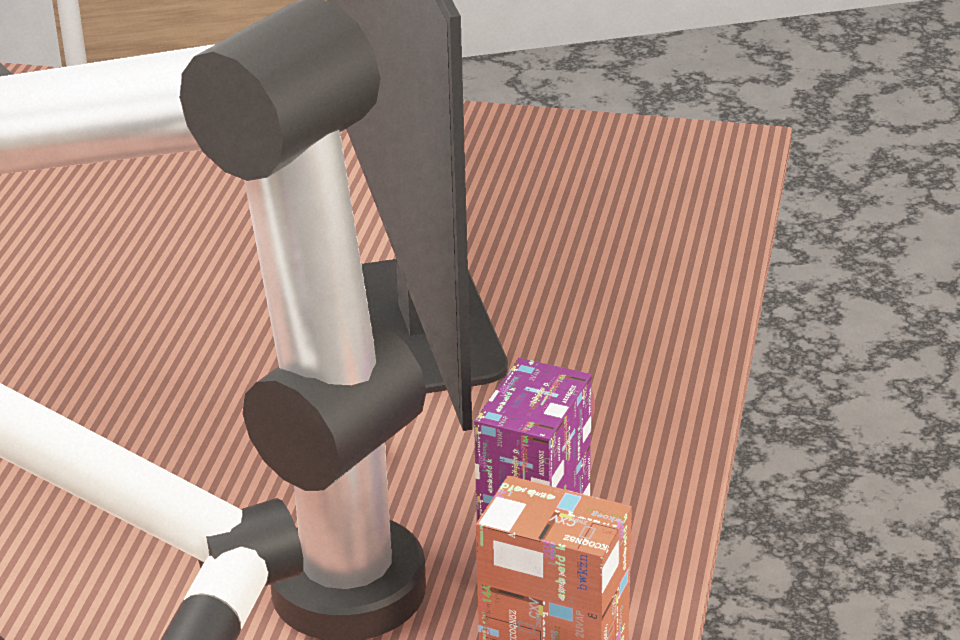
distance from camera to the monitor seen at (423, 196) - 5.6 ft.
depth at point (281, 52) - 4.6 ft.
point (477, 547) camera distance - 4.9 ft.
